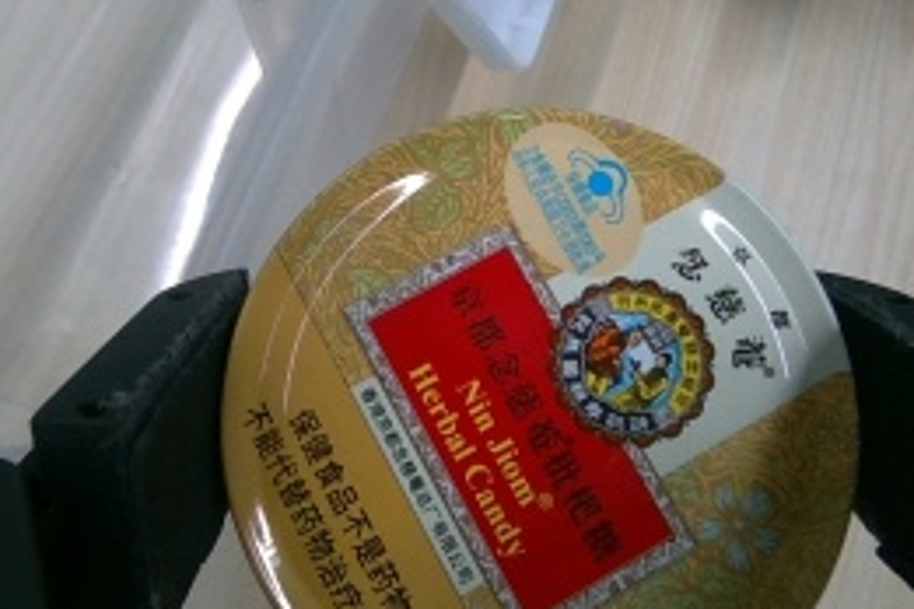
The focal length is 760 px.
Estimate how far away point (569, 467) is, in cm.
7.8
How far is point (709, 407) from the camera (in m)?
0.079
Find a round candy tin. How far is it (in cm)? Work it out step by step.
Position in the image: (537, 425)
Opposite edges: (225, 399), (852, 399)
Apparent span = 852 - 225 = 627 px
Physical span ~ 6.6 cm
Distance = focal length * physical span / apparent span = 760 * 6.6 / 627 = 8.0 cm
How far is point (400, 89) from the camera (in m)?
0.249
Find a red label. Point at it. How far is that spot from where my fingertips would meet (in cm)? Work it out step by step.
Where the fingertips would meet: pixel (523, 320), depth ~ 11.4 cm
Red label: pixel (565, 509), depth ~ 7.8 cm
Ahead = object depth - fingertip depth = 7.8 - 11.4 = -3.6 cm
Right of the fingertips ~ 0.1 cm
Down from the fingertips ~ 1.7 cm
Total distance = sqrt(ahead**2 + right**2 + down**2) = sqrt((-3.6)**2 + 0.1**2 + 1.7**2) = 4.0 cm
